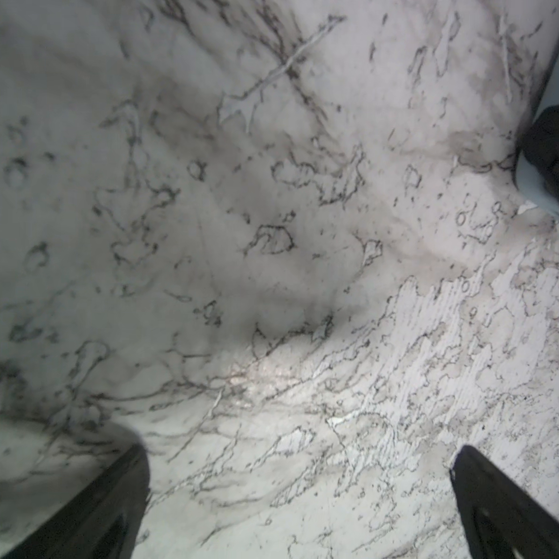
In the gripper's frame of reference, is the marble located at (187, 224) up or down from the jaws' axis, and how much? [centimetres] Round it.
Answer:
Up: 6 centimetres
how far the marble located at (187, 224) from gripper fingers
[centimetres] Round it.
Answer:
Approximately 7 centimetres
